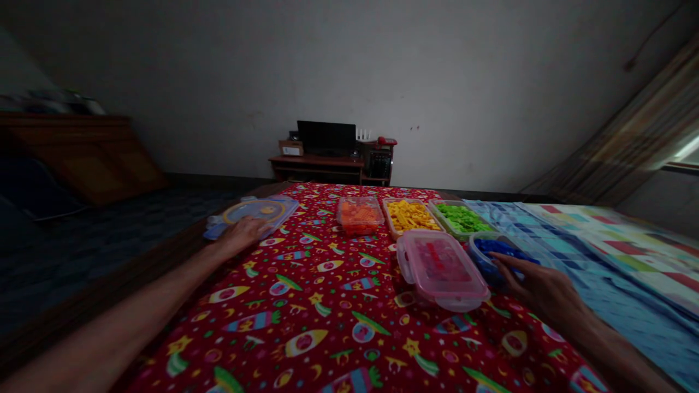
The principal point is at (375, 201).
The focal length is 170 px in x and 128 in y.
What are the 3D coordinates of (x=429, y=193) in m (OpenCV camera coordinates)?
(0.262, -0.054, 0.830)

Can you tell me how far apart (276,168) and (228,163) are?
1.790 ft

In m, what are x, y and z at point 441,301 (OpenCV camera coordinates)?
(0.101, 0.201, 0.260)

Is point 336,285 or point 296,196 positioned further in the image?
point 296,196

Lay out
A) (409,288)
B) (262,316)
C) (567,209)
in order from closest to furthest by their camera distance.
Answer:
(262,316) < (409,288) < (567,209)

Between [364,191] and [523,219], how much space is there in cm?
119.4

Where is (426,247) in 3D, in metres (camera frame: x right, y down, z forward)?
(0.106, 0.126, 0.360)

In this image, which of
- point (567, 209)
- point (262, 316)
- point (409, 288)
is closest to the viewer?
point (262, 316)

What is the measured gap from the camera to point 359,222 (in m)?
0.462

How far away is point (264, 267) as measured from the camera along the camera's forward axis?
35.6 cm

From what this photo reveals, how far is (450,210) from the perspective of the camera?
60.2 cm

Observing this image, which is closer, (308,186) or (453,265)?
(453,265)

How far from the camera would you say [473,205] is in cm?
126.8

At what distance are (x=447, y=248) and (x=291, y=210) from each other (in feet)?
1.506

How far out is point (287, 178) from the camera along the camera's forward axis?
1.655 m

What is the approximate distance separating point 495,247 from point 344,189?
60.1 cm

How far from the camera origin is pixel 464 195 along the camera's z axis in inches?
86.52

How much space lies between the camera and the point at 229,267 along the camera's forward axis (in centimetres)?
35.0

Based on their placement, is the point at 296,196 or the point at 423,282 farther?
the point at 296,196

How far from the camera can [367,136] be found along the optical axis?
165.1 centimetres

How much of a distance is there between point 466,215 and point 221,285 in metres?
0.649

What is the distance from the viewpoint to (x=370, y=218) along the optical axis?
19.09 inches

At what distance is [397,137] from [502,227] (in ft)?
4.422
